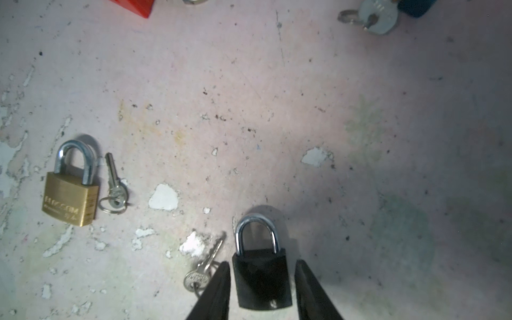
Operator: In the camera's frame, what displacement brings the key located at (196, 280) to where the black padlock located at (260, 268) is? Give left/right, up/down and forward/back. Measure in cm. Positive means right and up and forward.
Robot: [4.3, 1.9, -2.2]
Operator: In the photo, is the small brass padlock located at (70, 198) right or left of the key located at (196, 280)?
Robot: left
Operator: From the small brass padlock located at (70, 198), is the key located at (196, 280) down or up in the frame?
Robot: down
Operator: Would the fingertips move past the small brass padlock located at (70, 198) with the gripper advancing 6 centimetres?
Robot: Yes
